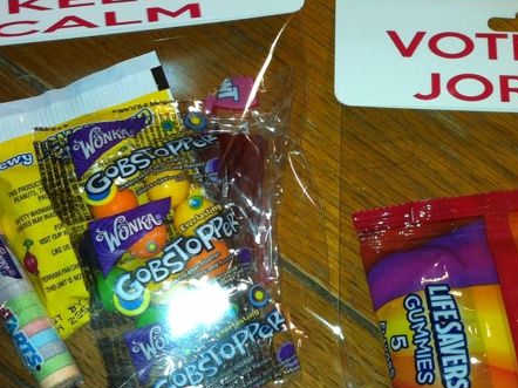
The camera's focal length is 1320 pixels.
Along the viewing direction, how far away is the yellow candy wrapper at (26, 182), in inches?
15.2 inches.
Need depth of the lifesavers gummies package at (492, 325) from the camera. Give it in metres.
0.364 metres.
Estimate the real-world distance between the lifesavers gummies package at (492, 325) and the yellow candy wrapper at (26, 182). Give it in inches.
5.6 inches.
